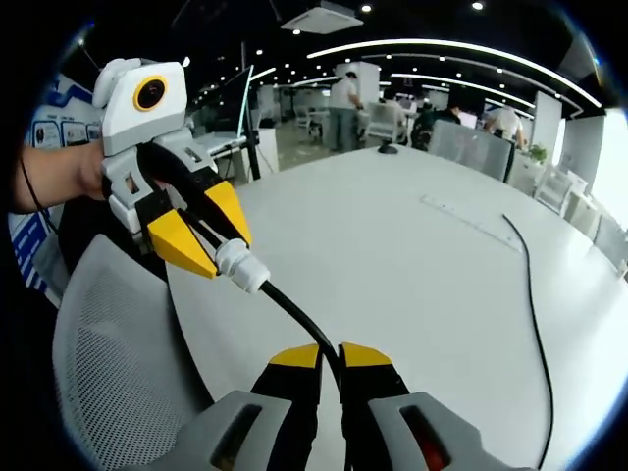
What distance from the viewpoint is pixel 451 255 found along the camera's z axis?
1.066ft

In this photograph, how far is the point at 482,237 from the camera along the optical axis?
361 mm

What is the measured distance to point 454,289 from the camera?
265mm

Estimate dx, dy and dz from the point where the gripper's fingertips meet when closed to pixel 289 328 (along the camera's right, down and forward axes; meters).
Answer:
(-0.045, 0.042, 0.112)

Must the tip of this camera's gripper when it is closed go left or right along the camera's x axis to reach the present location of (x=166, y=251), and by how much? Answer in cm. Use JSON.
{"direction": "left", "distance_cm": 9.5}

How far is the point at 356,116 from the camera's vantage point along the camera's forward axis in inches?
115.05

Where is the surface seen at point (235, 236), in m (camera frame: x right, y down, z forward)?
(-0.055, -0.004, 0.123)

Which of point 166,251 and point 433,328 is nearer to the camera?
point 166,251

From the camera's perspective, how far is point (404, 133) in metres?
2.71

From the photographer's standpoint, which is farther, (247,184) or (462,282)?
(247,184)

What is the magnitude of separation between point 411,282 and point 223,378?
0.28 metres

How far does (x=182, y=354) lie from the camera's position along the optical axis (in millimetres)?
205

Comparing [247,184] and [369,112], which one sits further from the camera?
[369,112]

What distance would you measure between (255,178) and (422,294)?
0.72 meters

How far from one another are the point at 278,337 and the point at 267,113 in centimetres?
581.6

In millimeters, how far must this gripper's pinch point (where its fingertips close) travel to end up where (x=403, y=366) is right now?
129

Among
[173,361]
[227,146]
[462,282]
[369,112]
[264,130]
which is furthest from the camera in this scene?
[369,112]

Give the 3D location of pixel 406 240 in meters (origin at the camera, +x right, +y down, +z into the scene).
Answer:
(0.154, -0.005, 0.363)

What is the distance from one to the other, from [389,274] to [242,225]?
240 mm

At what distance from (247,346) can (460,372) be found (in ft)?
0.84

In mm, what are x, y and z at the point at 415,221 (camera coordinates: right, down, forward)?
(198, -49, 414)

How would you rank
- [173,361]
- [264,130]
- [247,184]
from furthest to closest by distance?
[264,130]
[247,184]
[173,361]

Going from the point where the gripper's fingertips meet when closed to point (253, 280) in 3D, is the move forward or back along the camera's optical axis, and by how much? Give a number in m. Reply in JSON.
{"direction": "back", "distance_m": 0.021}

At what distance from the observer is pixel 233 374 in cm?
18.6

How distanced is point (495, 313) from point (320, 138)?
4.57 meters

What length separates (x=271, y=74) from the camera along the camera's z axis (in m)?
4.10

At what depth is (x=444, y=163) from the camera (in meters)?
0.81
